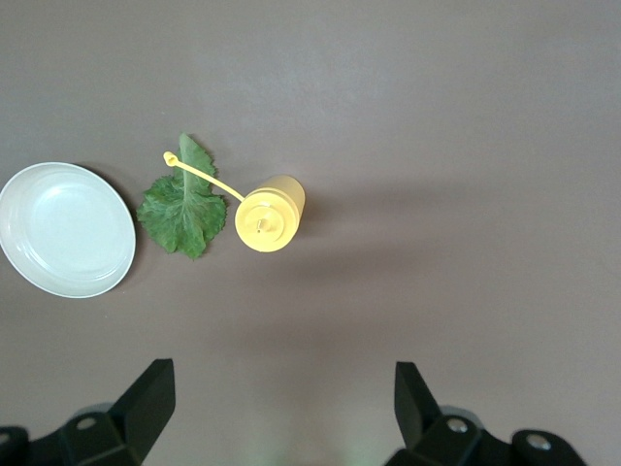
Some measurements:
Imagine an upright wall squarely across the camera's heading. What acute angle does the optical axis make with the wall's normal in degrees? 76 degrees.
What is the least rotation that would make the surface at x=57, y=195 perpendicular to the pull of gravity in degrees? 3 degrees.
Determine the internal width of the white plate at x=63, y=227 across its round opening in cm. 19 cm.
